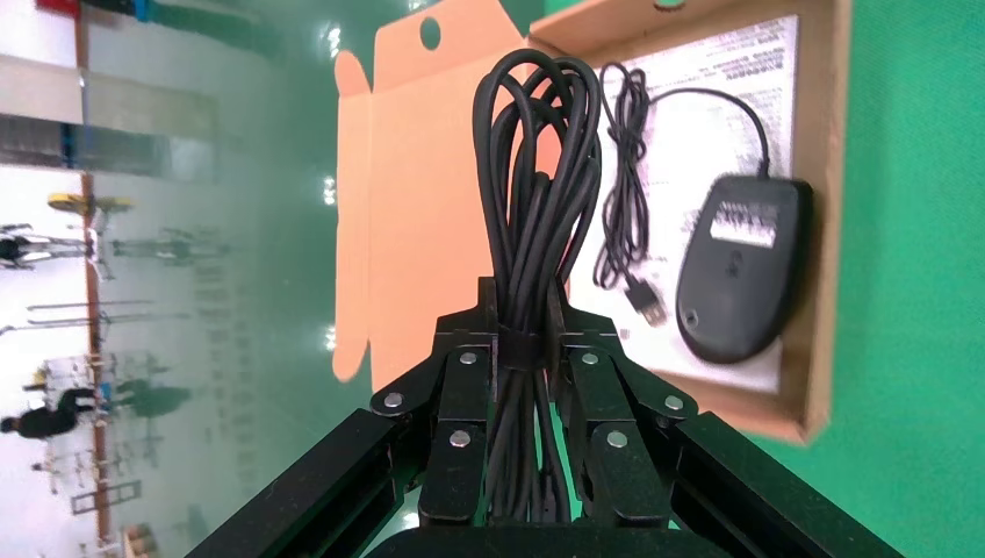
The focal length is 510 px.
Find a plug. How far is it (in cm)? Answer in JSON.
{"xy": [641, 293], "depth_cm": 32.5}
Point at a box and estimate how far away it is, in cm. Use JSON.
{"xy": [411, 226], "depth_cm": 42.8}
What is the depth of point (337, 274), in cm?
52.3
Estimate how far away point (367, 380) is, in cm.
50.3
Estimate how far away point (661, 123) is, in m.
0.31
